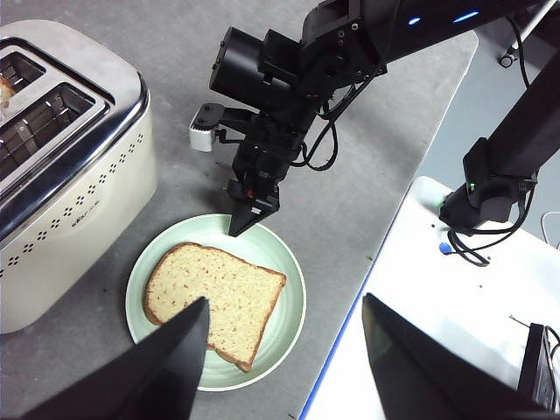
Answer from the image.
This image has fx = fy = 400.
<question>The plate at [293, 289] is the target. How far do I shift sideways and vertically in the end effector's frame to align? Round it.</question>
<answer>right: 1 centimeter and down: 19 centimeters</answer>
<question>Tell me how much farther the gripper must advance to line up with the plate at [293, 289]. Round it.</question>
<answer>31 centimeters</answer>
